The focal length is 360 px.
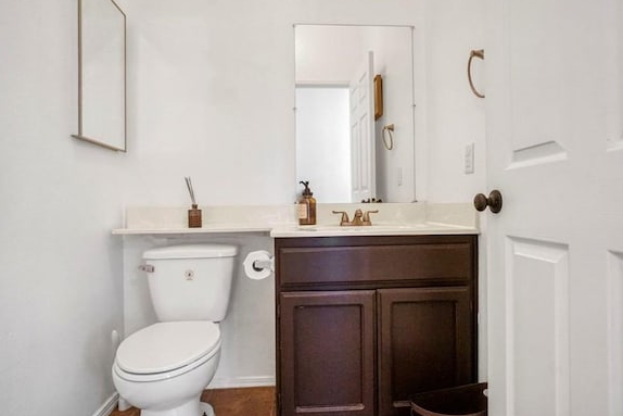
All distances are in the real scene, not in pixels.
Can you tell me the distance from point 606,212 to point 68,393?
1.71m

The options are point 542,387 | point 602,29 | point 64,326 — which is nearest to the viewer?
point 602,29

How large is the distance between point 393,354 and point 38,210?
1.32 m

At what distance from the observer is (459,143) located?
4.90 ft

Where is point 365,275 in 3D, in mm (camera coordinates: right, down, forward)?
(202, 252, 1337)

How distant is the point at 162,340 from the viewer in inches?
52.3

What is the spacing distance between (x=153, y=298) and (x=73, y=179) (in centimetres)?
59

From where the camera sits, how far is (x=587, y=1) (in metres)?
0.60

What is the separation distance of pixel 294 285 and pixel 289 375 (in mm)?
326

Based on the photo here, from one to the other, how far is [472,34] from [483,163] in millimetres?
517

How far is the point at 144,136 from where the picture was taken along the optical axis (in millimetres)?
1812

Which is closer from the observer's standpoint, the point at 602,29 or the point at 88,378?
the point at 602,29

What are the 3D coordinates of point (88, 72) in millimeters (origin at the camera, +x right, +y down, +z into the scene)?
(-886, -540, 1448)

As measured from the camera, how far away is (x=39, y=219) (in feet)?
3.92

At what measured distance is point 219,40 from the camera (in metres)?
1.82

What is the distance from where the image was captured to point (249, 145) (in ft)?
6.05

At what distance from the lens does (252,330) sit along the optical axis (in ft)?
6.07

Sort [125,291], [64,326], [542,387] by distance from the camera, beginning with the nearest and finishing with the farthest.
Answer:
[542,387] → [64,326] → [125,291]

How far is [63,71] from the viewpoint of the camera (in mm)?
1330

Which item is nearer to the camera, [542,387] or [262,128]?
[542,387]

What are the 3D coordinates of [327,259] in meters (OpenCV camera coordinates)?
(0.06, 0.19, 1.33)

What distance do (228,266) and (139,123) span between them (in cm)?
86
